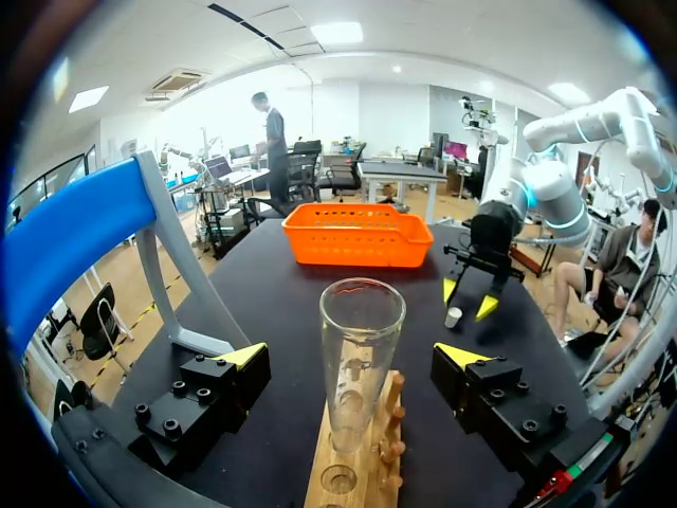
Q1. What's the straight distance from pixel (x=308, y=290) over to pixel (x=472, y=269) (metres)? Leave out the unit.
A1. 0.35

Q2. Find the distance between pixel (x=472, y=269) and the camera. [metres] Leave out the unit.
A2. 0.44

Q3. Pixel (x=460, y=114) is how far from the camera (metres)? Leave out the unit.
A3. 3.94

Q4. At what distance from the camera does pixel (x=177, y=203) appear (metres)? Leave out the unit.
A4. 3.59

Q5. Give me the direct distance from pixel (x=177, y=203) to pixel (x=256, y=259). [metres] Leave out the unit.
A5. 4.79

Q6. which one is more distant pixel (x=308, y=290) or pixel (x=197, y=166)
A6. pixel (x=197, y=166)

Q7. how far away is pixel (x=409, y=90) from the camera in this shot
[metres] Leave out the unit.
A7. 3.77

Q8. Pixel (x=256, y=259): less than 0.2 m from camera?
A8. No

